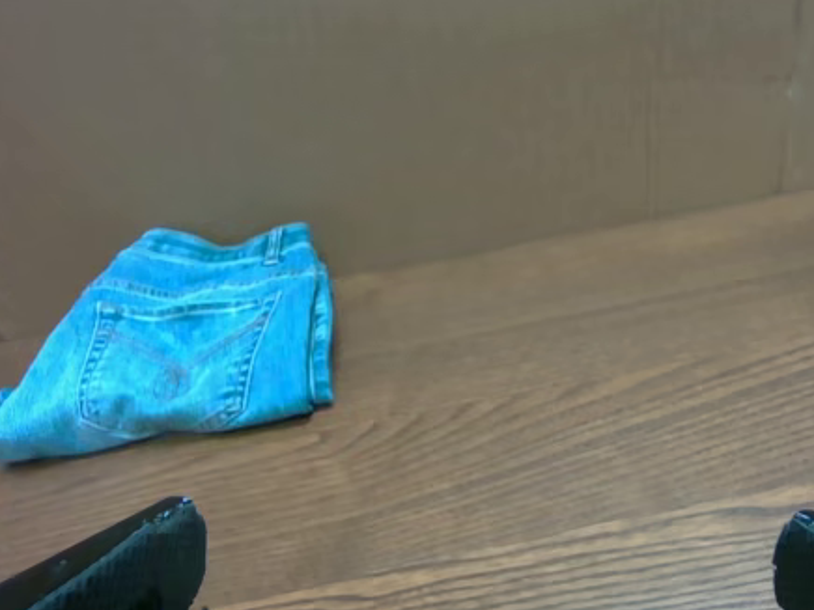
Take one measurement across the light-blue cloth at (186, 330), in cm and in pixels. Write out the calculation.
Actual span ≈ 21.7 cm
Edges: (38, 354), (331, 307)
Span in pixels = √((331 - 38)² + (354 - 307)²) = 297 px
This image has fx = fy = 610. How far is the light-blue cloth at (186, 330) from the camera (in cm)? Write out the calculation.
Depth = focal length × actual span / span in pixels = 610 × 21.7 / 297 = 44.6 cm
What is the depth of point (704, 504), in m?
0.306
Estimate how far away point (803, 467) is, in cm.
31.7
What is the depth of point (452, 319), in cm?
51.0
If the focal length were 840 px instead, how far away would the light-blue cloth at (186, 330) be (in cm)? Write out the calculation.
Depth = focal length × actual span / span in pixels = 840 × 21.7 / 297 = 61.4 cm
